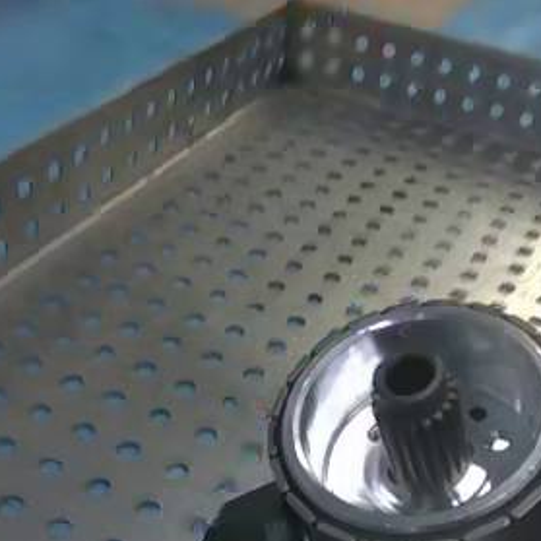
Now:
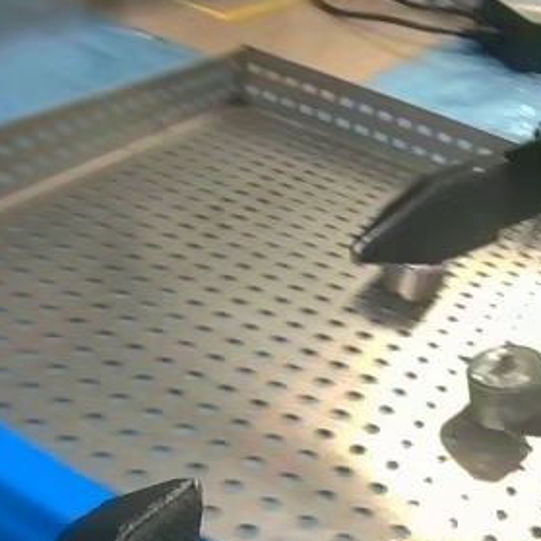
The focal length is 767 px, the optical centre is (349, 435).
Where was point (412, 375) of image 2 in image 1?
out of view
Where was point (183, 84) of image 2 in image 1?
[217, 66]
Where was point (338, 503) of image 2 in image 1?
out of view
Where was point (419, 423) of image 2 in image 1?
out of view
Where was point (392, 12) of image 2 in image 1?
out of view
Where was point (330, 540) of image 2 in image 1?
out of view
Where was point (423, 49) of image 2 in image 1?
out of view
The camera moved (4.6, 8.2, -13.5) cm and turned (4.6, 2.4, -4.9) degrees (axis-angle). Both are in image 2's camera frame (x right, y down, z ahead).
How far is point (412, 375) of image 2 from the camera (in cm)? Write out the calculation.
Match in image 1: out of view, so can't triangulate
Estimated depth ≈ 34.1 cm
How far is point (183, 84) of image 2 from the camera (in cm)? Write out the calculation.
Match in image 1: (217, 66)
Lens distortion: too large to triangulate
Estimated depth ≈ 48.8 cm
